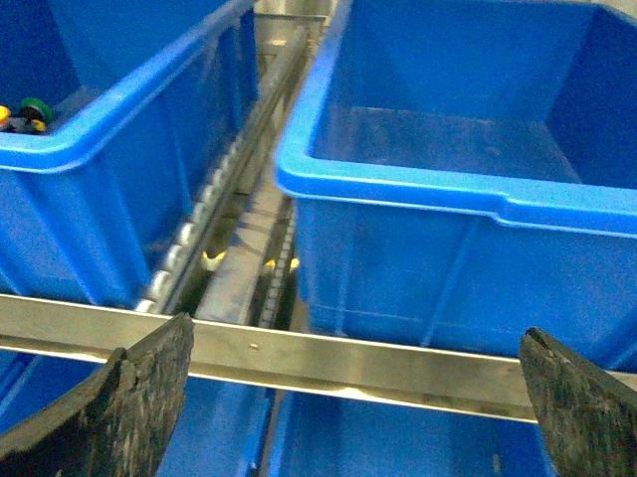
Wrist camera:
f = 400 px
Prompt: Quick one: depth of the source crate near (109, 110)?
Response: 0.255 metres

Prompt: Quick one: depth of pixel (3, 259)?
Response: 0.307 metres

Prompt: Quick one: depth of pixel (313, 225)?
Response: 0.232 metres

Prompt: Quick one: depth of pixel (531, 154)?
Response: 0.559 metres

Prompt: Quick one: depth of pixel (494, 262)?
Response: 0.230 metres

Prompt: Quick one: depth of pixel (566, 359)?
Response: 0.087 metres

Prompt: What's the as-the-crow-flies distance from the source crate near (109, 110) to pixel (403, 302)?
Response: 0.233 metres

